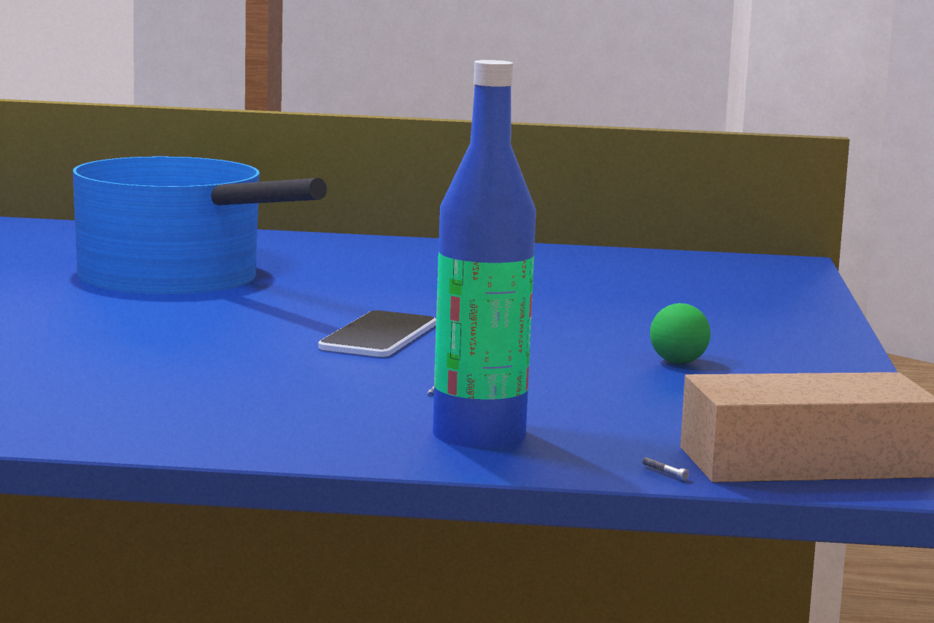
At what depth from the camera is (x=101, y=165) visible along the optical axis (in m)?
2.062

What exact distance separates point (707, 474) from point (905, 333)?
3689 mm

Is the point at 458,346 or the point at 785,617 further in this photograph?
the point at 785,617

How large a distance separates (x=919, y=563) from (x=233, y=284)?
191.2cm

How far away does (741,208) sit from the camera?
88.76 inches

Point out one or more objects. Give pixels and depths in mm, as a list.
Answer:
- pot [173,222]: 1926 mm
- ball [680,333]: 1712 mm

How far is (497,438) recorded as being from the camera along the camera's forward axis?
1.469 meters

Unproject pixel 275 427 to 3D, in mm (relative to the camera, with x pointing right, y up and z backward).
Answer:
(-155, -94, -1502)

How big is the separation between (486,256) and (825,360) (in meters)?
0.482

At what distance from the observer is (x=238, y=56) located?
6592 mm

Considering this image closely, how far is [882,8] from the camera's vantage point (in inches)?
109.10

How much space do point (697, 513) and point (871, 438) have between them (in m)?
0.155

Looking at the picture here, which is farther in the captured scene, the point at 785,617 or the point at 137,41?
the point at 137,41

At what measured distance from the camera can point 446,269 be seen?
1451 millimetres

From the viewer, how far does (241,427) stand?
1.497 metres

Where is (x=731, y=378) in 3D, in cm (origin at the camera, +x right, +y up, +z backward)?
(20.9, -5.3, -146.6)

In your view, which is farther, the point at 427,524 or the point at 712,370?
the point at 427,524

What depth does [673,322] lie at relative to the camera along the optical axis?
5.627 feet
